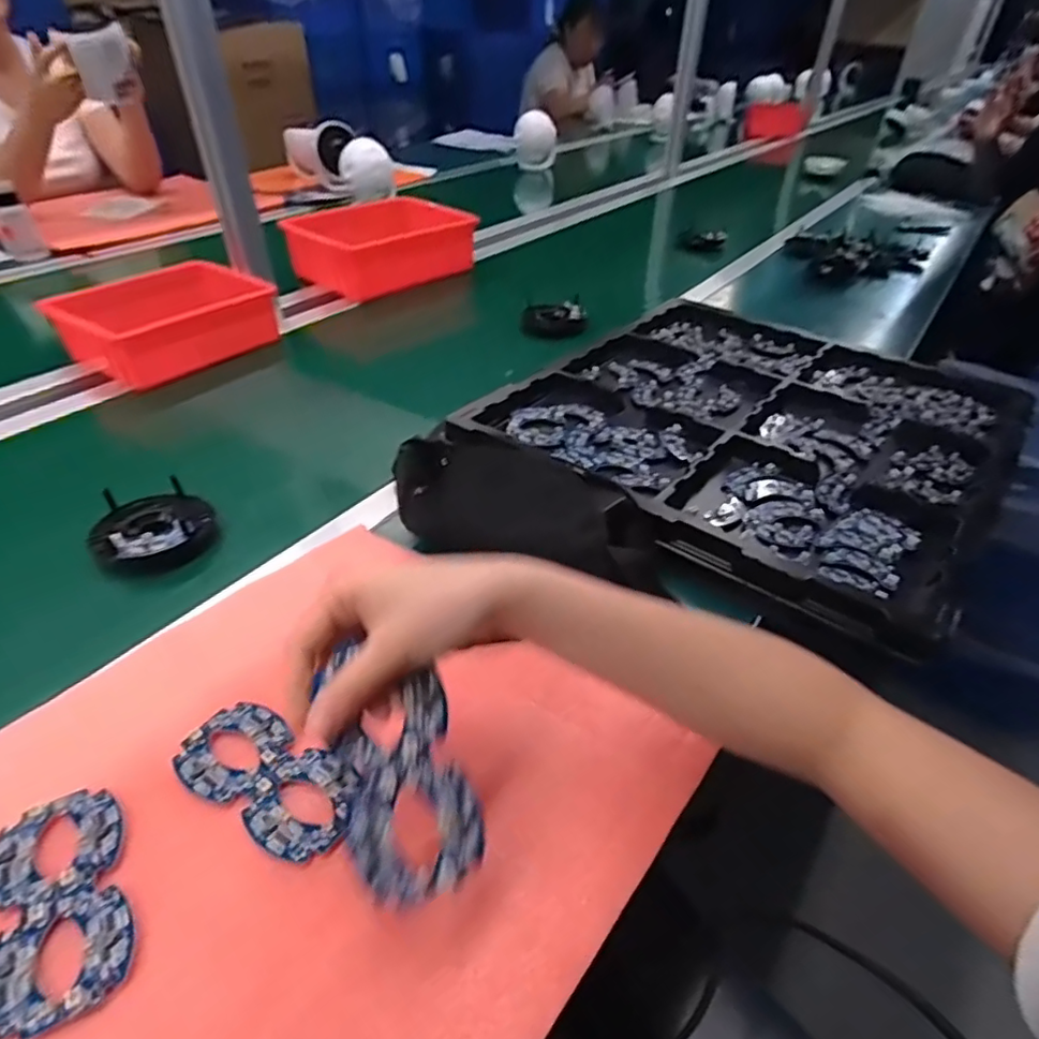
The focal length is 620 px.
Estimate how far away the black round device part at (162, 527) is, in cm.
57.5
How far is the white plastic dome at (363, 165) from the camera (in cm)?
137.6
